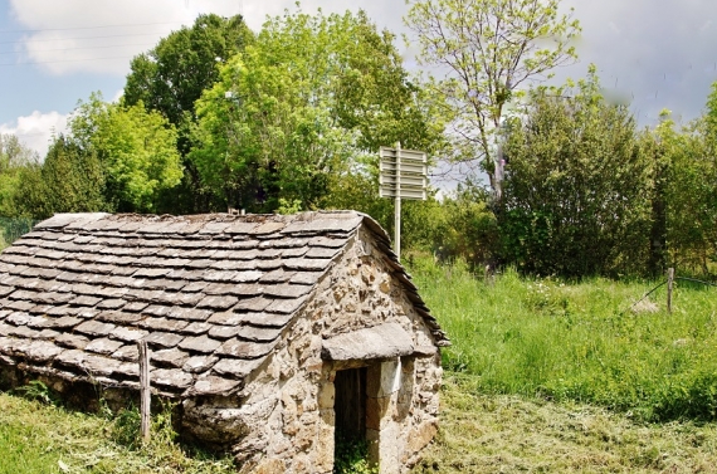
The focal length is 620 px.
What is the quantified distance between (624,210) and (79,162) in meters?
25.4

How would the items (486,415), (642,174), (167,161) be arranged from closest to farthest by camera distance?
(486,415) → (642,174) → (167,161)

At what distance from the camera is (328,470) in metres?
6.40

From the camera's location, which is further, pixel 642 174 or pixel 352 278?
pixel 642 174

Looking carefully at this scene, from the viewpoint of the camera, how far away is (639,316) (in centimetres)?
1184

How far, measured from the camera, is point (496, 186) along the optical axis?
2115 centimetres

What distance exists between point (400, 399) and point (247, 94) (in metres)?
22.8

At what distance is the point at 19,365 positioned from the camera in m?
6.25

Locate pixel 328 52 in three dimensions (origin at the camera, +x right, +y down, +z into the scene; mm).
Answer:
(-1316, -8076, 27572)

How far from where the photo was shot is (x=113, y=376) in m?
5.62

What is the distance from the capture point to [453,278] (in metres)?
16.2

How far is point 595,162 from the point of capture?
18.7m

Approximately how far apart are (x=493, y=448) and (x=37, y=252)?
6681mm

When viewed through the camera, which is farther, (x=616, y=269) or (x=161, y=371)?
(x=616, y=269)

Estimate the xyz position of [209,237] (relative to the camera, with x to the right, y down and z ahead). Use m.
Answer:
(-1.82, 0.00, 7.51)

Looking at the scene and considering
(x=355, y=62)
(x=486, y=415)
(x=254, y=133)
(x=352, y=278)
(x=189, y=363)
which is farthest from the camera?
(x=254, y=133)

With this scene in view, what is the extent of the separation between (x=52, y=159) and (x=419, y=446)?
29.8 meters

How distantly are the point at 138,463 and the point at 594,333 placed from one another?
333 inches

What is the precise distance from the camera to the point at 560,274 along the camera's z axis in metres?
19.1

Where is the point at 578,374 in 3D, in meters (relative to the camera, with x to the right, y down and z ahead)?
(3.36, 2.11, 9.74)

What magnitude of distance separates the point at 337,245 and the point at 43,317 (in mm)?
3506

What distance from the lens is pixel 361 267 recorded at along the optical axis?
686 centimetres

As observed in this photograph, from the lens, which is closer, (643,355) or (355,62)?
(643,355)
